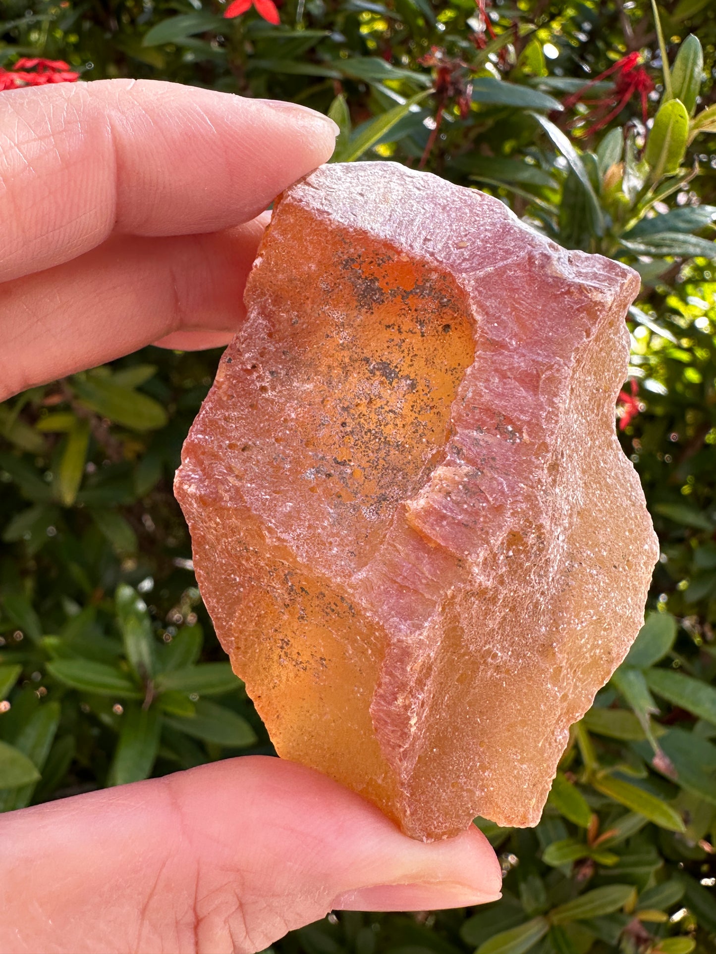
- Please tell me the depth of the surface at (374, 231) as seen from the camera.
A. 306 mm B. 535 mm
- A.
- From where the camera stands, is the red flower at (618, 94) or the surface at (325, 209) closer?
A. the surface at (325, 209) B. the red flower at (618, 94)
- A.
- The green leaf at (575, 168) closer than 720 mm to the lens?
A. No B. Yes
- B.
